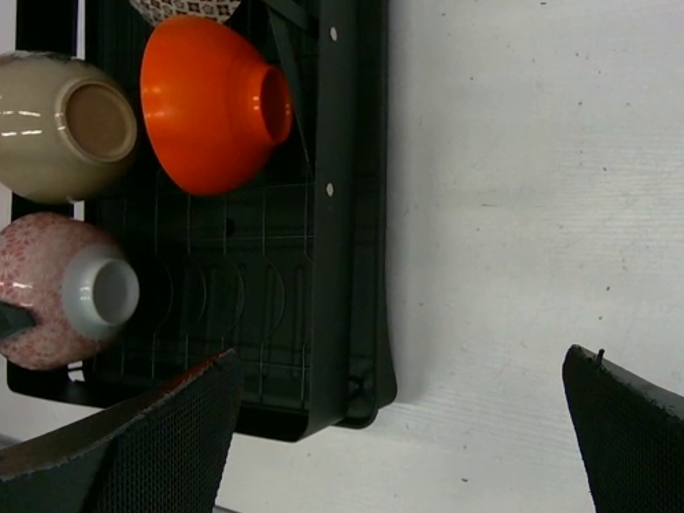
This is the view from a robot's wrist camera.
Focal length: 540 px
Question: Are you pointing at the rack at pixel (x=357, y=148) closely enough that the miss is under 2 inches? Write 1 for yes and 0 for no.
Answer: 0

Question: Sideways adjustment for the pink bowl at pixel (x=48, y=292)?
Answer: Left by 9.2 inches

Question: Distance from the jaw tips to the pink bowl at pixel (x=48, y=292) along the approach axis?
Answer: Approximately 5.3 inches

